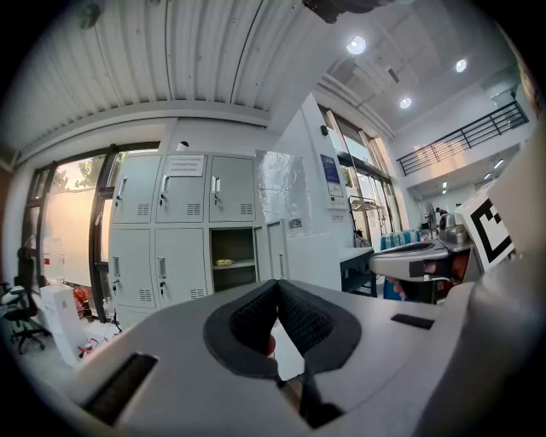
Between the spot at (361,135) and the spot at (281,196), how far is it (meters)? 5.571m
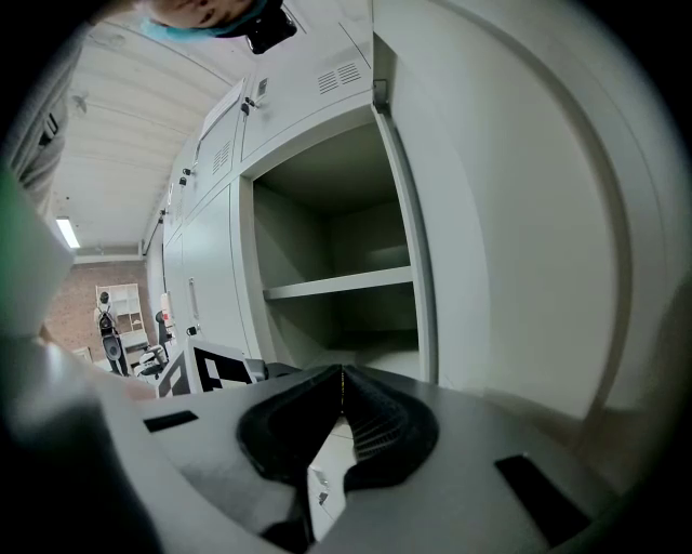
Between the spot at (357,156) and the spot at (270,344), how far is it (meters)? 0.380m
